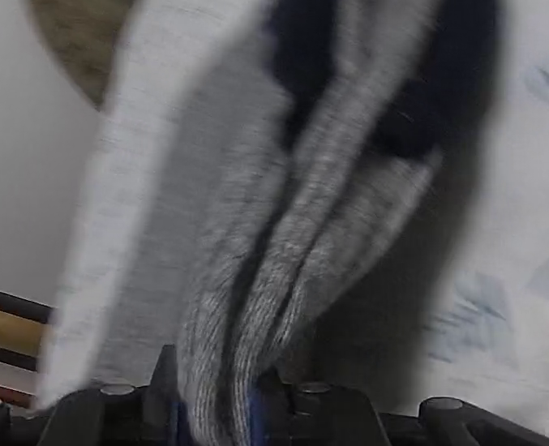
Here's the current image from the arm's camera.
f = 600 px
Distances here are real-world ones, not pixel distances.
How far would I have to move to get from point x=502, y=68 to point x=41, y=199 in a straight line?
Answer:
Just about 1125 mm.
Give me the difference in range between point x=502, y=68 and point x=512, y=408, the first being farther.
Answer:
About 41 mm.
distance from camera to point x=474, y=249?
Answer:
Estimated at 167 mm.
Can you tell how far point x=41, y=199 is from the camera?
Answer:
Point x=41, y=199 sits about 1162 mm away.
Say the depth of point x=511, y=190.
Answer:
The camera is 162 mm from point x=511, y=190.
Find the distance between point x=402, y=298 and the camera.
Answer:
Depth: 178 mm.
